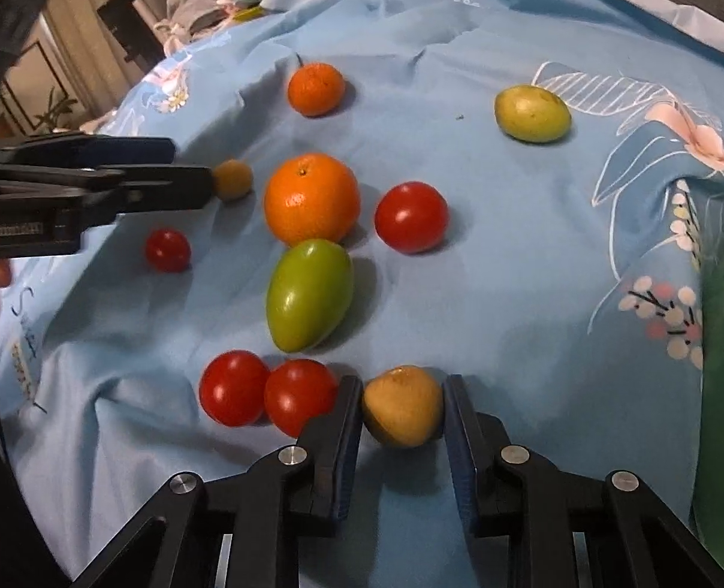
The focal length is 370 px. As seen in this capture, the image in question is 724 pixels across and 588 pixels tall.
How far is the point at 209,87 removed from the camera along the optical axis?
304mm

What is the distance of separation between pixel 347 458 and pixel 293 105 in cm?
24.1

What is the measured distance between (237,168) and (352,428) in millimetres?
174

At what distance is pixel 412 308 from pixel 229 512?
0.107 metres

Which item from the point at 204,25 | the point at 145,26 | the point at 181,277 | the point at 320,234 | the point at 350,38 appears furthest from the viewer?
the point at 145,26

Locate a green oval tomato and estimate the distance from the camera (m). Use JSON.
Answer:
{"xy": [310, 295], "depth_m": 0.133}

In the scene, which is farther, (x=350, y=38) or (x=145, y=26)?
(x=145, y=26)

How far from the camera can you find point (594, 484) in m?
0.063

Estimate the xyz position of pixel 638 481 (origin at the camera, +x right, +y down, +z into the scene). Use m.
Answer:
(0.058, 0.041, 0.055)

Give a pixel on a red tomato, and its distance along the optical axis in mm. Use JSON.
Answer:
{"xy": [412, 217], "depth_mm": 150}

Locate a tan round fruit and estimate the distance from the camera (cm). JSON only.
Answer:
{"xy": [403, 406], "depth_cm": 10.6}

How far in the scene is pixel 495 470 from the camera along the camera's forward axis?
0.072m

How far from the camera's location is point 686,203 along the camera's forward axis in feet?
0.355

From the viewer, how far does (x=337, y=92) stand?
0.237 meters

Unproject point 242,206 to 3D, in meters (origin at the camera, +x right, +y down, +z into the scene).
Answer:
(-0.073, -0.052, 0.213)

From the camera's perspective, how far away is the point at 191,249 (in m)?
0.202

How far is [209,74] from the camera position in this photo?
0.319 metres

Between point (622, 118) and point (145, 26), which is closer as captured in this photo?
point (622, 118)

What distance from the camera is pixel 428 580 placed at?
88mm

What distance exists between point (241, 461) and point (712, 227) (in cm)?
22.1

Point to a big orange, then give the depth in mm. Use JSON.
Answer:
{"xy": [311, 199], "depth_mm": 153}
